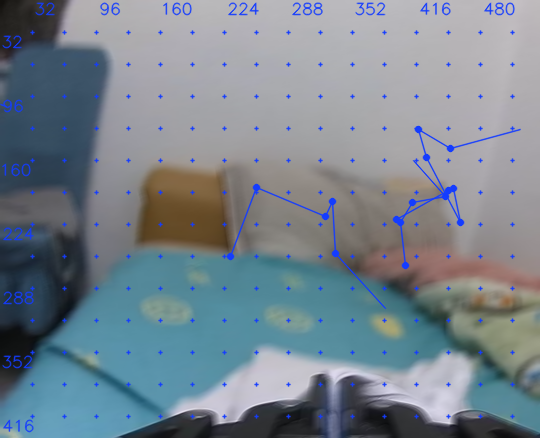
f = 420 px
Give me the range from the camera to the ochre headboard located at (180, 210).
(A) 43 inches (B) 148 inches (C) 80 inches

(A) 43 inches

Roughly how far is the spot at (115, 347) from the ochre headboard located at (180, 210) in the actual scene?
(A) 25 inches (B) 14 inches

(A) 25 inches

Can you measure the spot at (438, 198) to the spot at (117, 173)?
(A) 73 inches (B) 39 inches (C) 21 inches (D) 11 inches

(B) 39 inches

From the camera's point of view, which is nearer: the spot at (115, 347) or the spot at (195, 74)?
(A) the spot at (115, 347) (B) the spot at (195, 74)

(A) the spot at (115, 347)

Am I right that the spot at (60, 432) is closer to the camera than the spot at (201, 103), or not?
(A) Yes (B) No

(A) Yes

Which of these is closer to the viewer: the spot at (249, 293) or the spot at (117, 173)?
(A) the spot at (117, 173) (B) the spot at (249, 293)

(B) the spot at (249, 293)

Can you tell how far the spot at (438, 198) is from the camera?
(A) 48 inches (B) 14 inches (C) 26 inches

(A) 48 inches

